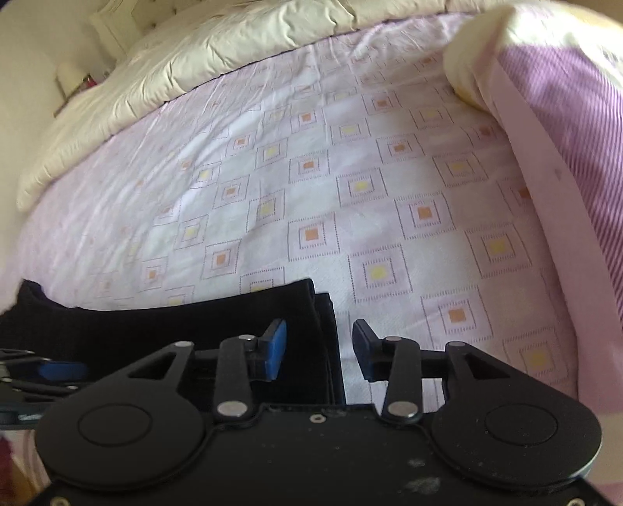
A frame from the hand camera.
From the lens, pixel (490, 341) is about 5.9 inches away.
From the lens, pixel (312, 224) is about 9.2 inches away.
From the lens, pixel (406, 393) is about 2.4 inches away.
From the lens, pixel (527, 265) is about 6.3 inches away.
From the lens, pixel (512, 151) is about 8.1 inches away.
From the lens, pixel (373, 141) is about 10.4 inches away.
